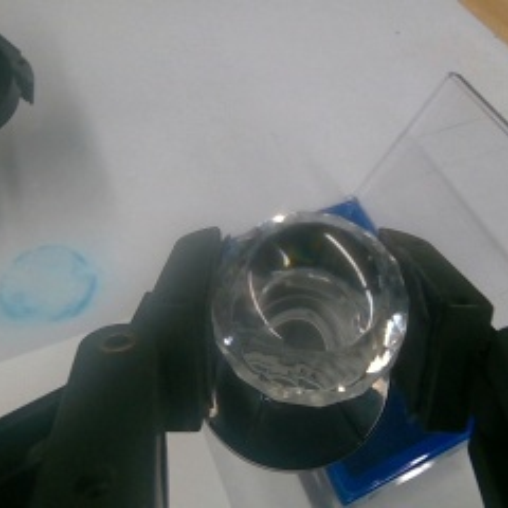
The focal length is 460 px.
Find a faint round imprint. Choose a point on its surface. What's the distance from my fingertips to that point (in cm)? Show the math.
Where the fingertips would meet: at (298, 280), depth ~ 11.2 cm
Faint round imprint: at (49, 280), depth ~ 23.9 cm
Forward = object depth - fingertip depth = 23.9 - 11.2 = 12.7 cm
Right of the fingertips ~ -11.9 cm
Down from the fingertips ~ 0.7 cm
Distance = sqrt(forward**2 + right**2 + down**2) = sqrt(12.7**2 + (-11.9)**2 + 0.7**2) = 17.4 cm
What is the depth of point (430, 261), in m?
0.089
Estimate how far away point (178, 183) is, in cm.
27.9
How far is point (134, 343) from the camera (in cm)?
7.1
